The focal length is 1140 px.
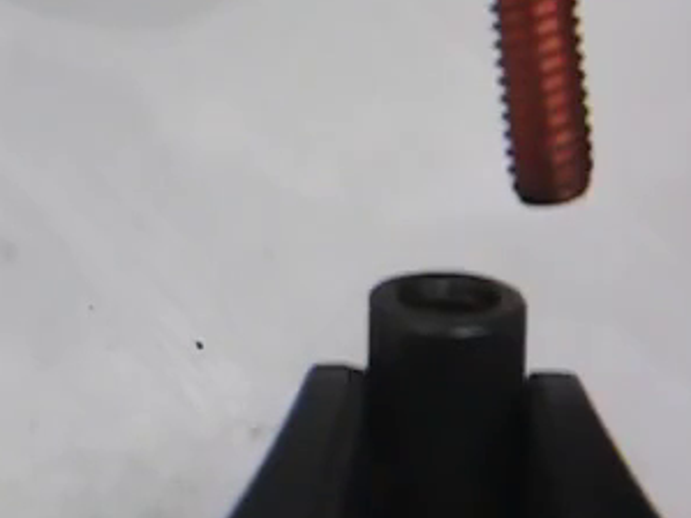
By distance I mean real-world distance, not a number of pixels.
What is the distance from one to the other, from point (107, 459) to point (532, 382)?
0.913 ft

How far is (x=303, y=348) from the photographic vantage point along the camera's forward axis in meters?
0.426

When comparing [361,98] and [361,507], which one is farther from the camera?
[361,98]

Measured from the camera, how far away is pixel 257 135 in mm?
489

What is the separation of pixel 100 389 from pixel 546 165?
0.304 meters

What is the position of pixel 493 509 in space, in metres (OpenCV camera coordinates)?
(0.013, 0.022, 0.104)

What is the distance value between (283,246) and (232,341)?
0.171ft

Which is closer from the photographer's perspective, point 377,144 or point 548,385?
point 548,385

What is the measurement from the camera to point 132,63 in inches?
19.13

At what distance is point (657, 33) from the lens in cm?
53.4

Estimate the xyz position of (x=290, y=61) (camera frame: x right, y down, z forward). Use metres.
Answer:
(-0.026, -0.092, 0.531)

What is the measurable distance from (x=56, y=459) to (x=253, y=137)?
0.171 metres

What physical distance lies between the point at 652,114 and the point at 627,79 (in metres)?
0.021

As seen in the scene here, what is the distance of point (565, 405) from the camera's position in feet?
0.358

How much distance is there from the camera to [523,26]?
0.099 meters

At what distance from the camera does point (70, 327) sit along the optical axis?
0.395m

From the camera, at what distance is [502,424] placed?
103 mm

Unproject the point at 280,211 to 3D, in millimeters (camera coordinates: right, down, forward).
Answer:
(-26, -19, 464)

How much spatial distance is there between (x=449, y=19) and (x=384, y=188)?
138mm

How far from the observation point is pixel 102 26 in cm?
49.4
